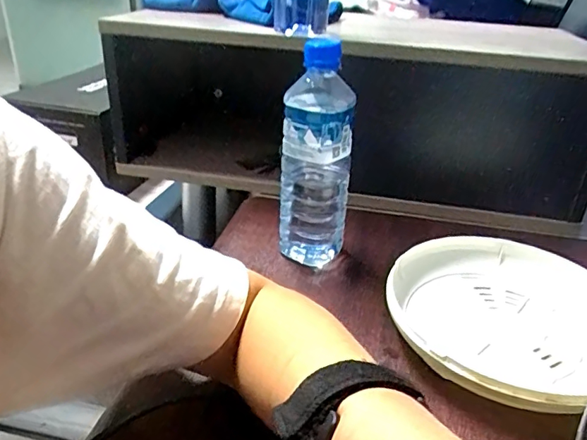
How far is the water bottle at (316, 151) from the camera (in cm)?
49.1
